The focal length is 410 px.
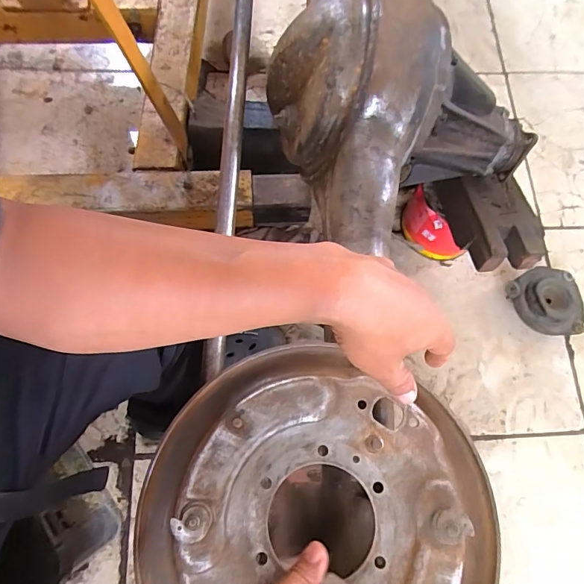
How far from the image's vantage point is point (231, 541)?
1.127 ft

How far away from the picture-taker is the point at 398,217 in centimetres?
86.7

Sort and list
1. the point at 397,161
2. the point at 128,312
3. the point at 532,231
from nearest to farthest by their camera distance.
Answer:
the point at 128,312
the point at 397,161
the point at 532,231

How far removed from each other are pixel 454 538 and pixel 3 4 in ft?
3.333

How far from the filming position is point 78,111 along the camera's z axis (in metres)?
0.859

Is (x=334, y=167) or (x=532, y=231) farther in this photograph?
(x=532, y=231)

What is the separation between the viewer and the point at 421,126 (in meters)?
0.473

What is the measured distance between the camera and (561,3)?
1.035 metres

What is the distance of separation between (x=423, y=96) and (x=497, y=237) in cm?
25.0

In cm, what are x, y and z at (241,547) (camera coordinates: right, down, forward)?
(-4.2, 21.2, 34.3)

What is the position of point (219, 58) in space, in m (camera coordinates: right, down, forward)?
(-0.161, -0.520, 0.928)

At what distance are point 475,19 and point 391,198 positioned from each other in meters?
0.825

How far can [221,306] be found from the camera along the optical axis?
251 mm

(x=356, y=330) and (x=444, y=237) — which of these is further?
(x=444, y=237)

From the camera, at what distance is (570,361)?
78.0 centimetres

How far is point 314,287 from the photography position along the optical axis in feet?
0.807

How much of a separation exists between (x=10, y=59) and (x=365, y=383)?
991 millimetres

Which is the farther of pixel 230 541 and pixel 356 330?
pixel 230 541

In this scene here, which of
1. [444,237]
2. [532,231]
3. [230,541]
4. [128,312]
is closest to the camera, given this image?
[128,312]

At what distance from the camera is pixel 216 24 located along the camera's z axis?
996mm

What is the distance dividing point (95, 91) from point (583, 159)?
105.1 centimetres

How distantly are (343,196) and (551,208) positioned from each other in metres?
0.628

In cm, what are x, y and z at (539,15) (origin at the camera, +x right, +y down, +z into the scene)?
(60.1, -67.1, 100.8)
